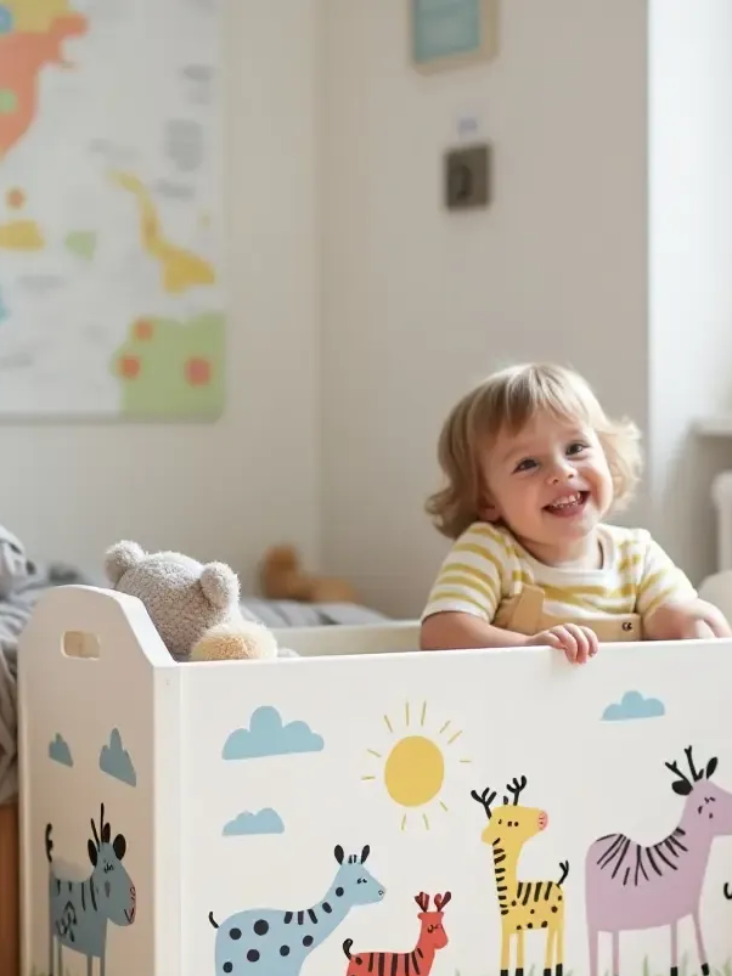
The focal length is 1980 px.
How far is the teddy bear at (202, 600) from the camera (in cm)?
219.9
